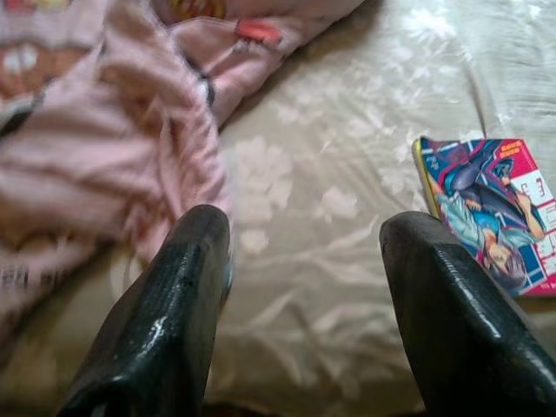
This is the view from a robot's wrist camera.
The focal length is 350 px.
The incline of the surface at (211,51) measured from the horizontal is 32 deg.
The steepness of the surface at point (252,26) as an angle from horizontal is 8 deg.
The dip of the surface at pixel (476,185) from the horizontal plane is 5 deg.
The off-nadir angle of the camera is 30 deg.
